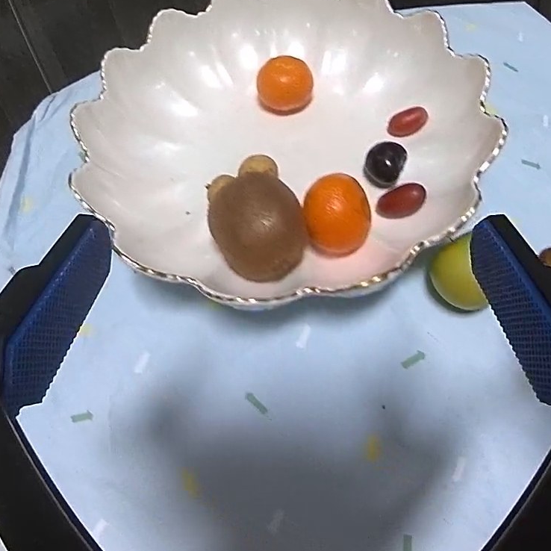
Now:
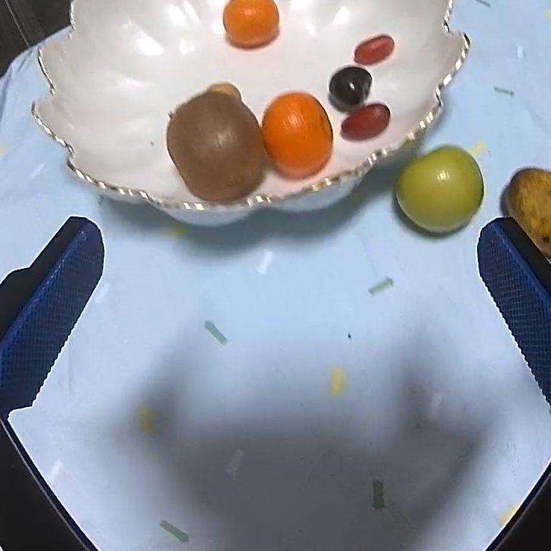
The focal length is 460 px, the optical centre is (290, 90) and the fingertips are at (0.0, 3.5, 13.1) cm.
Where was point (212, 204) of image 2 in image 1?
[257, 289]
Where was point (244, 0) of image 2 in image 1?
[279, 66]
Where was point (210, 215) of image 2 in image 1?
[258, 305]
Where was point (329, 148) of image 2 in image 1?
[368, 228]
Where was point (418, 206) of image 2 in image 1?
[451, 285]
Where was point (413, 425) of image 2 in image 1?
[440, 485]
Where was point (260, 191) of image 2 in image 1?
[303, 274]
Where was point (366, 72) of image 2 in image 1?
[402, 148]
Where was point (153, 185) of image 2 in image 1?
[195, 265]
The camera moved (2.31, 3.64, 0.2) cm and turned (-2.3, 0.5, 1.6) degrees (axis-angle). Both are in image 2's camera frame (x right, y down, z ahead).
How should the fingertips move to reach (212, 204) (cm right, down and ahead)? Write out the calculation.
Same point in image 1: (257, 289)
Lens distortion: too large to triangulate
Depth by eye ≈ 19.2 cm
Right of the camera ≈ -3.4 cm
Down from the camera ≈ 4.9 cm
From the fingertips = (right, down, depth) - fingertips = (-3.4, 4.9, 19.2) - (0.0, 3.5, 13.1) = (-3.4, 1.4, 6.1) cm
Is that point where the fingertips would close? no
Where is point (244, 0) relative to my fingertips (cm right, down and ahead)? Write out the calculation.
Same point in image 1: (279, 66)
Lens distortion: small
Corrected for the turn = (279, 66) rotated by (2.3, -0.5, -1.6) degrees = (274, 48)
Disparity in y = 48 - 0 = 48 px
Pixels from centre = 48 - 90 = -42 px
Depth = (focal length × move down - pixels from centre × move ahead) / disparity = (460 × 3.64 - (-42) × 0.2) / 48 = (1674.4 - (-8.4)) / 48 = 1682.8 / 48 = 35.1 cm
Right of the camera ≈ -3.5 cm
Down from the camera ≈ -7.0 cm
From the fingertips = (right, down, depth) - fingertips = (-3.5, -7.0, 35.1) - (0.0, 3.5, 13.1) = (-3.5, -10.5, 22.0) cm
Is that point where the fingertips would close? no
